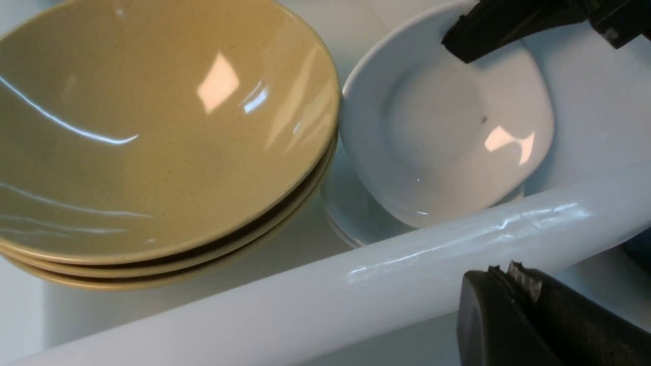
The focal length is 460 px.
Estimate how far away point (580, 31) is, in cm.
24.2
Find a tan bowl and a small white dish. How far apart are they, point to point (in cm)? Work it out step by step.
Tan bowl: at (170, 94), depth ≈ 33.8 cm
Small white dish: at (446, 121), depth ≈ 30.3 cm
Difference in the image plane ≈ 19.5 cm
Depth difference = 33.8 − 30.3 = 3.5 cm
Total distance = √(difference in the image plane² + depth difference²) = √(19.5² + 3.5²) = 19.8 cm
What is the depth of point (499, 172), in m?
0.290
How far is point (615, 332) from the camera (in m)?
0.083
